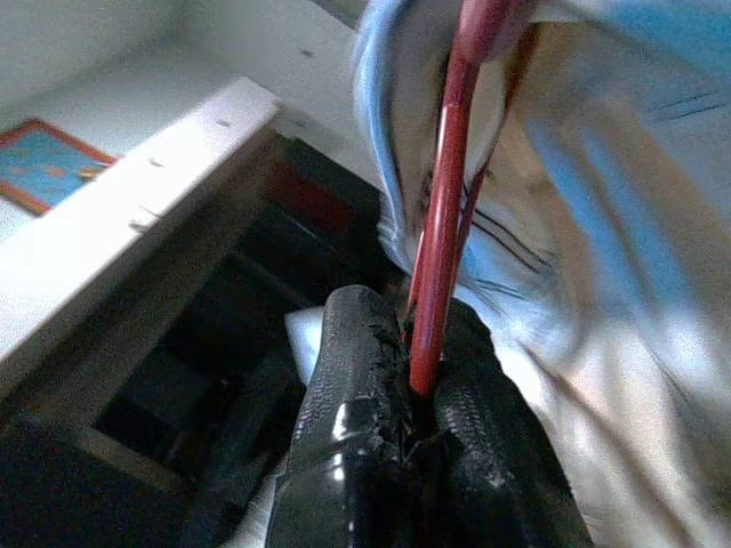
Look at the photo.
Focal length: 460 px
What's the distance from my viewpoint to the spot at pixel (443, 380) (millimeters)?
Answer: ~66 mm
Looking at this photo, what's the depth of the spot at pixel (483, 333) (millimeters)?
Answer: ~80 mm
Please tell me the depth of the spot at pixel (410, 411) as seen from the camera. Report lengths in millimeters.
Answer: ~61 mm
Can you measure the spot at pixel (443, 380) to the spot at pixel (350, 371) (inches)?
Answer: ~0.5 in
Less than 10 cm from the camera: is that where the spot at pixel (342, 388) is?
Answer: Yes
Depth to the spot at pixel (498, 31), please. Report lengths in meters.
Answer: ~0.063 m
